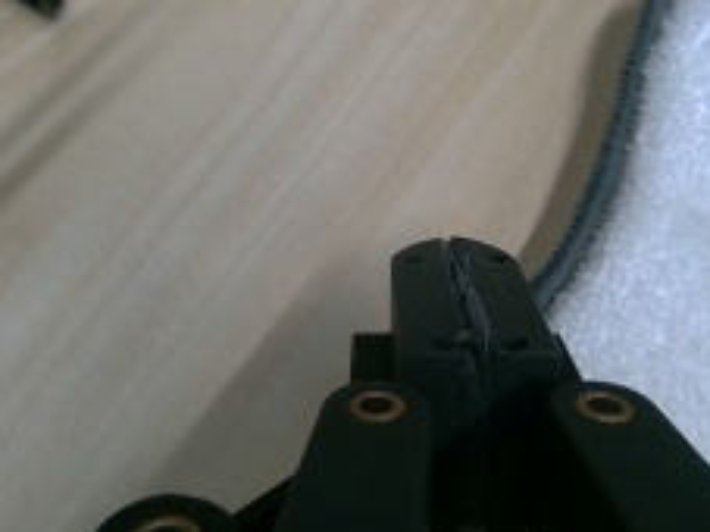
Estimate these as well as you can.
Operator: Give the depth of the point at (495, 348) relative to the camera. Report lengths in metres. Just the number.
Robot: 0.077
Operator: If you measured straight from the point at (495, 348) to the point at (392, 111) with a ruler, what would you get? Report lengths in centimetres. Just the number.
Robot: 7.7
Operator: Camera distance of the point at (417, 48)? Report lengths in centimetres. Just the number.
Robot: 14.8
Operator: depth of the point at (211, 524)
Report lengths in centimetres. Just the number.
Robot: 5.8
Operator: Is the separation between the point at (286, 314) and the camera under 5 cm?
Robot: no
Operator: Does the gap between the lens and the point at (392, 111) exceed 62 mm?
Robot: yes
